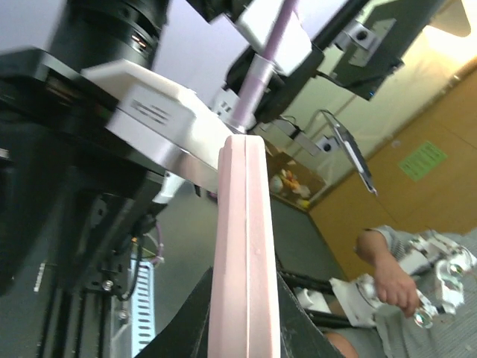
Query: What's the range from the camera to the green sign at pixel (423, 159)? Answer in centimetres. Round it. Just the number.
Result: 318
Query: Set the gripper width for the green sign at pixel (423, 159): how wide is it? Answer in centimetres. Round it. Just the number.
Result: 29
